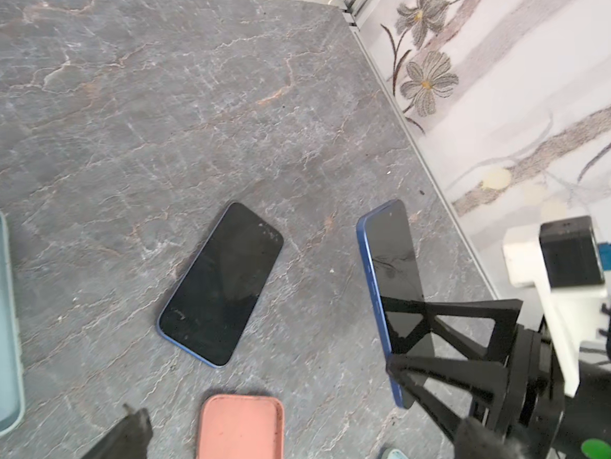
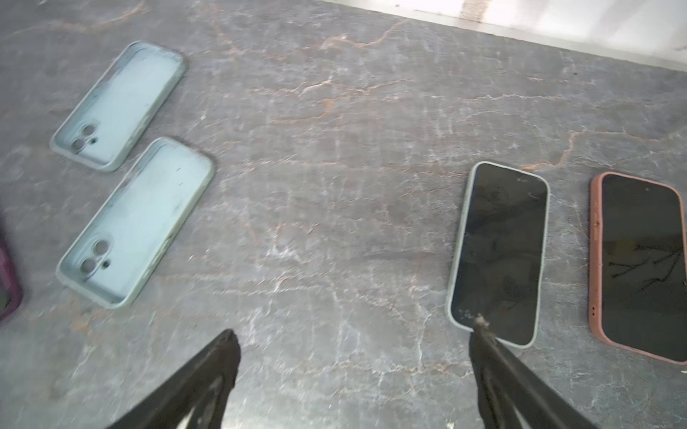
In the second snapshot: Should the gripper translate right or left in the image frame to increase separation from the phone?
Left.
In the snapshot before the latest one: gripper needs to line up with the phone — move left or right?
Left.
